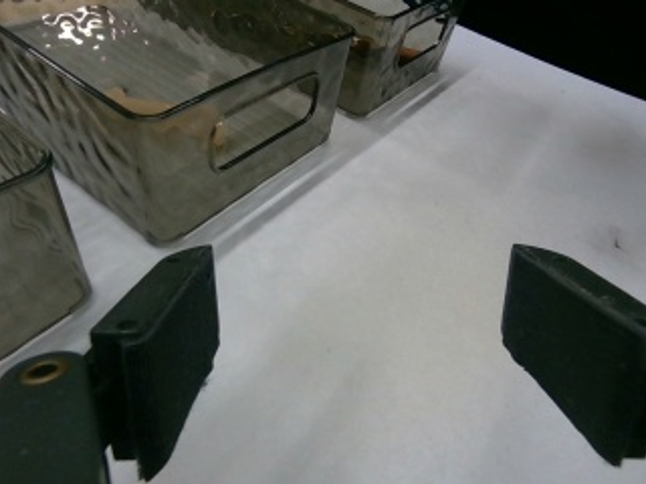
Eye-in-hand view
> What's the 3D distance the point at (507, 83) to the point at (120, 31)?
35.6 centimetres
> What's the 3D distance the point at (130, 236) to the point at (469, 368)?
17.9 centimetres
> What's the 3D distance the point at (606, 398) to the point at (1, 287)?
17.6 centimetres
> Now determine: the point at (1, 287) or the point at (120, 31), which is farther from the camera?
The point at (120, 31)
